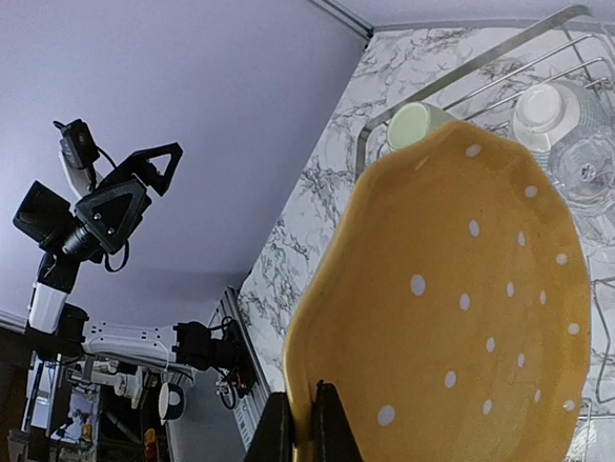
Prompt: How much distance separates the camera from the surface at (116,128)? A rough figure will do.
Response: The camera is 66 centimeters from the surface at (116,128).

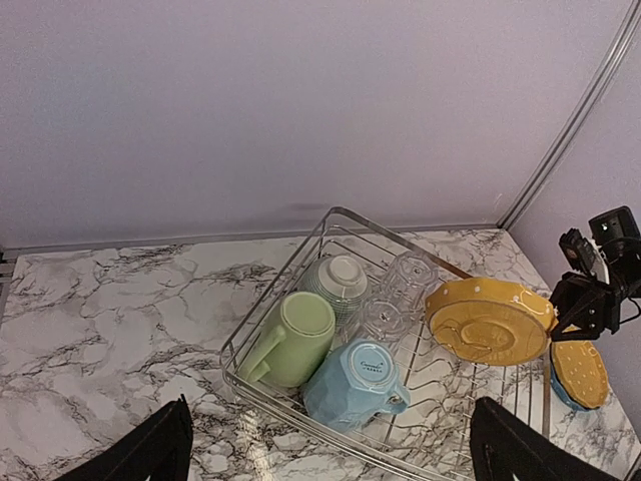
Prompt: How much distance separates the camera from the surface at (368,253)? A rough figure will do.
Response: The camera is 62 centimeters from the surface at (368,253).

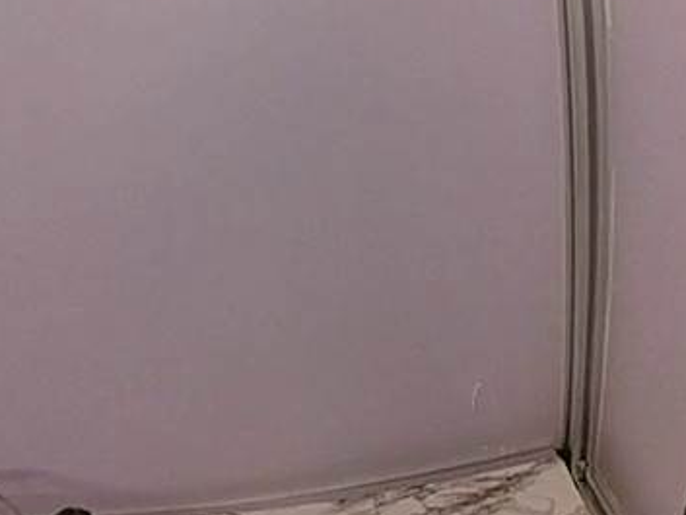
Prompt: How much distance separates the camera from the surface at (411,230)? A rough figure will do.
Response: The camera is 59 centimeters from the surface at (411,230).

